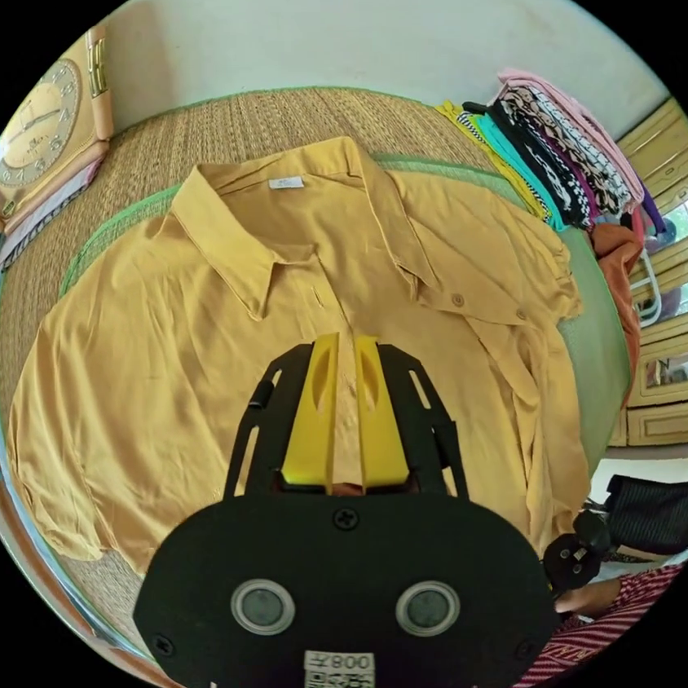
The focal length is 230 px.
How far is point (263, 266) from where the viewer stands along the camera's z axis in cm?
20.5

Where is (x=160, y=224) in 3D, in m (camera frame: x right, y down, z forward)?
(-0.229, -0.148, 0.207)

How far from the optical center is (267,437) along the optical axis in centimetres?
7.1

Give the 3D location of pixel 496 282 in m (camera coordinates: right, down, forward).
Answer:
(0.235, -0.096, 0.302)

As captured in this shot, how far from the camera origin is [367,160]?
24.9 cm

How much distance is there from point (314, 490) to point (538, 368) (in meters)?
0.398

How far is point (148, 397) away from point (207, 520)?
215 mm

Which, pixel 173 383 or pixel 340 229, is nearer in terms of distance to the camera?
pixel 173 383

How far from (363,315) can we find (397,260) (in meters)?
0.073

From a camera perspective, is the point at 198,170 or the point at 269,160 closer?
the point at 198,170

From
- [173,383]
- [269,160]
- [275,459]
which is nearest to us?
[275,459]

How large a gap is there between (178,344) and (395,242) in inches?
10.51

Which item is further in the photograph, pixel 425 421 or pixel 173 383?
pixel 173 383

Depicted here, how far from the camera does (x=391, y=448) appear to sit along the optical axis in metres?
0.068

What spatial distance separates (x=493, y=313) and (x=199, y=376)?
0.370 metres

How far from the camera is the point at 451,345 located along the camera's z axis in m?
0.265

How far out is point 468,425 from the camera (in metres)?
0.251

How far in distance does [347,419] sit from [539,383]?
1.045 feet

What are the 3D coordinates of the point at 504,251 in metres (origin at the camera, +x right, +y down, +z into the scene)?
(0.282, -0.163, 0.324)

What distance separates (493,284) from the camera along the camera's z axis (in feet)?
0.962

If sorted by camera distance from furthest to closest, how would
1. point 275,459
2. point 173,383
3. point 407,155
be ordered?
point 407,155 > point 173,383 > point 275,459

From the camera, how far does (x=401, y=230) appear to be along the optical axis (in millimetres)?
272

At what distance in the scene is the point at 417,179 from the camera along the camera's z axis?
0.958ft
